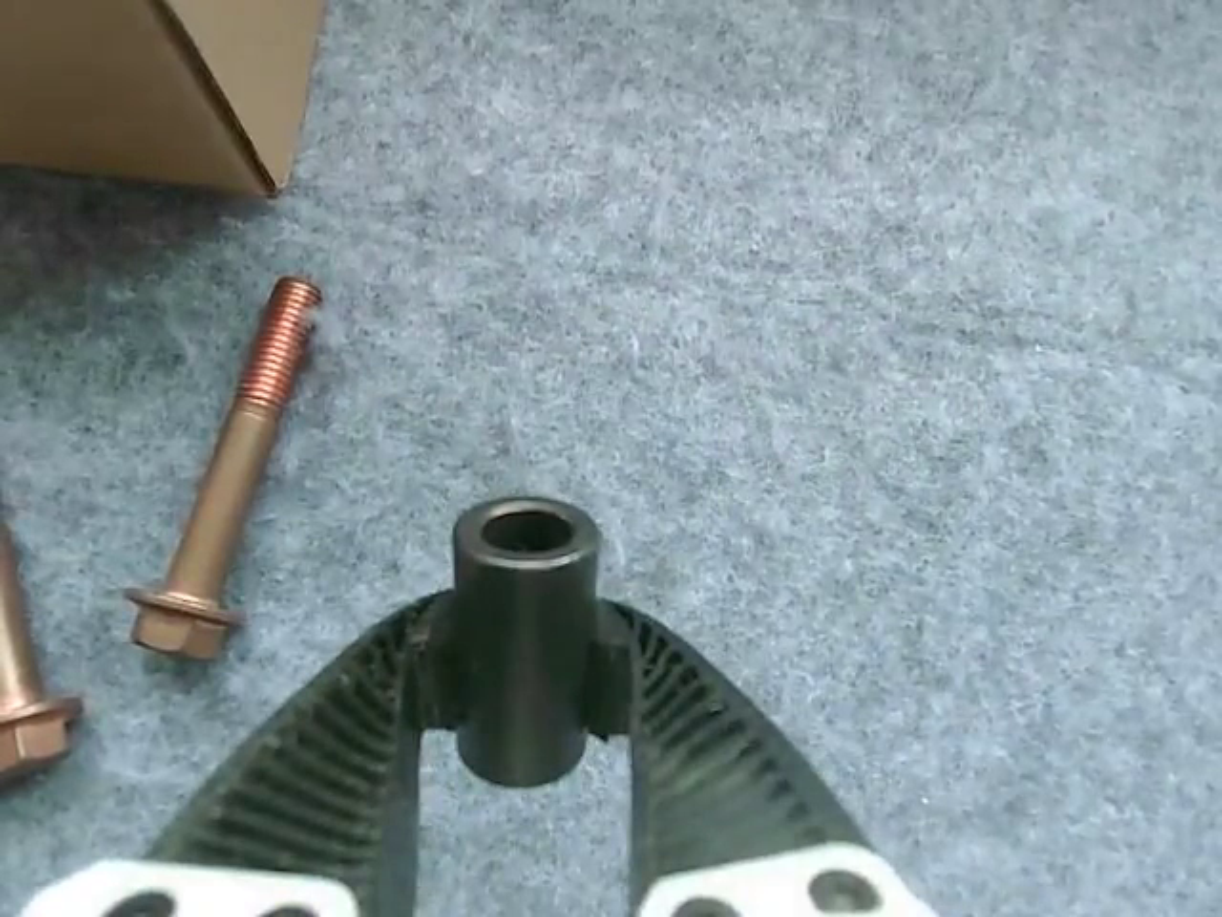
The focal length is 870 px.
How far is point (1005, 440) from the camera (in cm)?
18.2
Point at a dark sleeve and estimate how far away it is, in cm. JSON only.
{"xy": [526, 575], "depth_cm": 10.2}
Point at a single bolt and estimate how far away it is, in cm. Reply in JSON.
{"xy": [239, 461], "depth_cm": 16.3}
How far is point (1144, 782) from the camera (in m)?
0.168
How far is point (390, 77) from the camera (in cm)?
19.1
